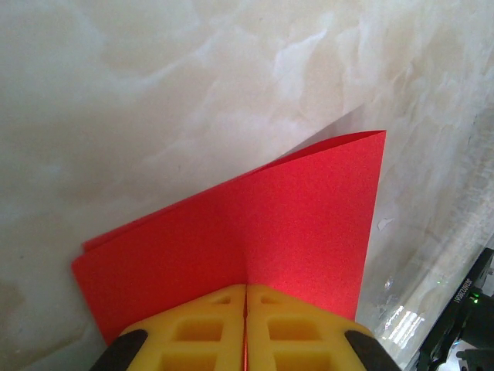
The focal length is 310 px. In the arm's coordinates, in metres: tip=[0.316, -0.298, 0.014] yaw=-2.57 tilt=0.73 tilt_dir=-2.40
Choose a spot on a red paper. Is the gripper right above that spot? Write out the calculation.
Red paper: pixel (285, 226)
Spot straight below the gripper: (243, 298)
Error right in the picture ≈ 0.015 m
Error up in the picture ≈ 0.021 m
Picture right, in the arm's axes = (cos(yaw), sin(yaw)) = (cos(-2.57), sin(-2.57)) = (-0.841, -0.541)
Picture up, in the arm's axes = (-sin(yaw), cos(yaw)) = (0.541, -0.841)
Move = error right · picture right + error up · picture up = 0.015 · (-0.841, -0.541) + 0.021 · (0.541, -0.841) = (-0.001, -0.026) m
Goal = tip + move = (0.316, -0.298) + (-0.001, -0.026) = (0.315, -0.324) m
Distance to move = √((-0.001)² + (-0.026)²) = 0.026 m
Lined up (within 0.02 m)? 0.026 ≥ 0.02, so no
